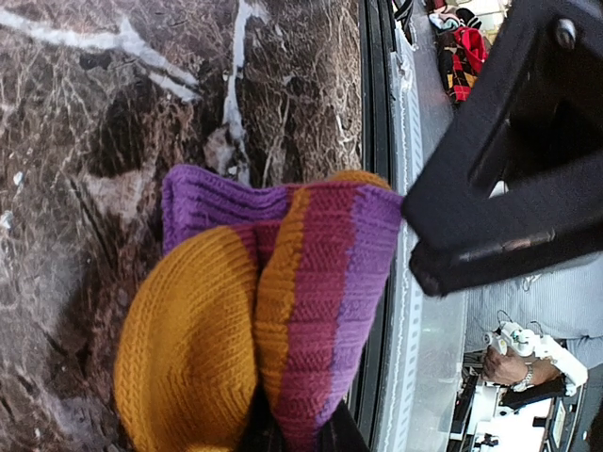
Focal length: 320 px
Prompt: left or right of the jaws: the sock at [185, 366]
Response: Left

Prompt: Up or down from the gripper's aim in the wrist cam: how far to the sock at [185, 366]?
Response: Up 3.4 centimetres

